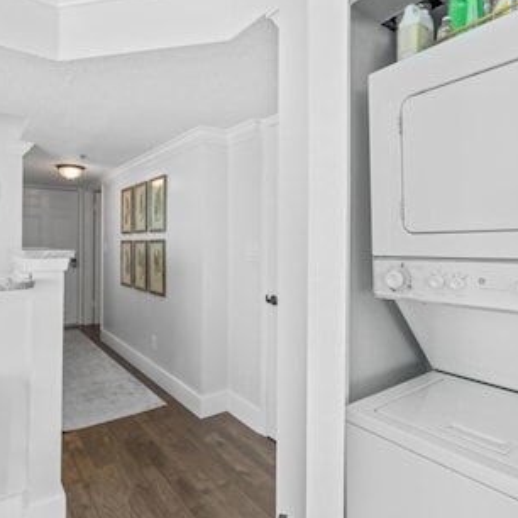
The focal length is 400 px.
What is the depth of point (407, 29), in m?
1.038
